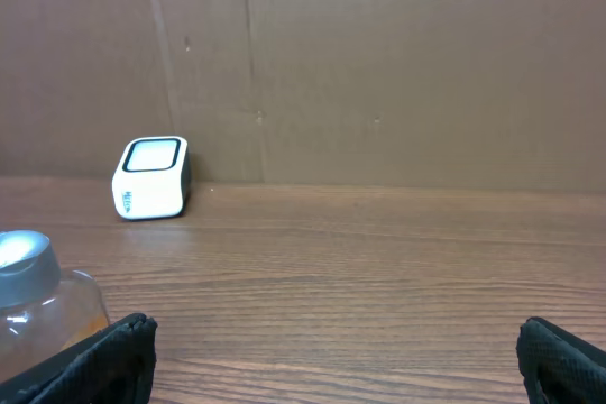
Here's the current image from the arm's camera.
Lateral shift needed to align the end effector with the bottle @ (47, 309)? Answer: 145mm to the left
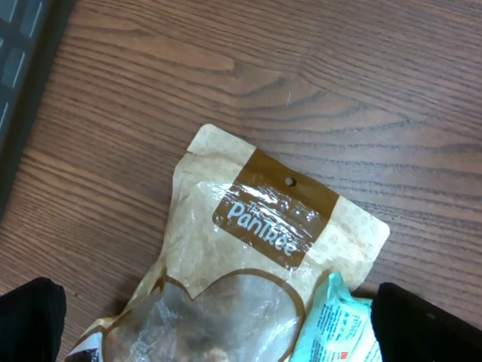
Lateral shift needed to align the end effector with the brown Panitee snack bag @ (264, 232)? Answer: 35mm to the right
